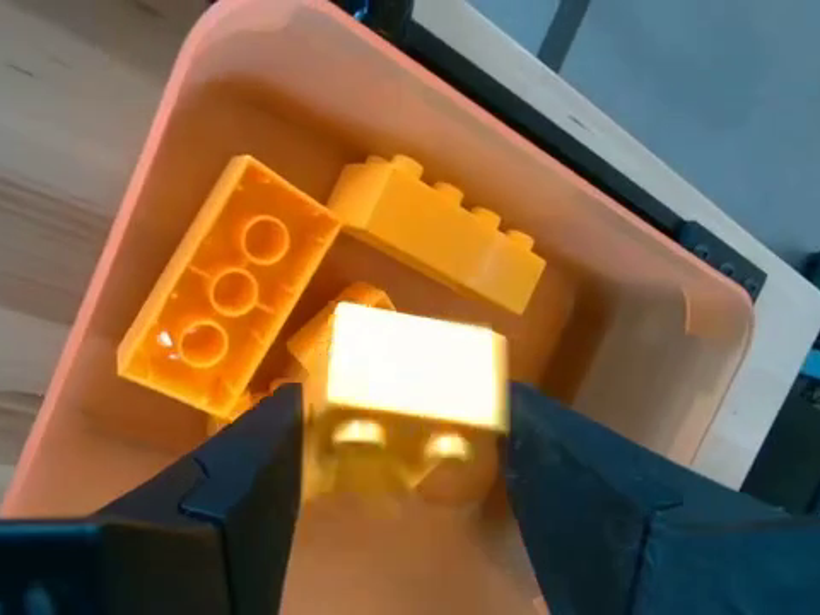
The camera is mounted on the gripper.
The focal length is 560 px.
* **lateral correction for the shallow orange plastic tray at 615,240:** right 2.8 in
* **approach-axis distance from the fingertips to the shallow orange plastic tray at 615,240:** 2.8 in
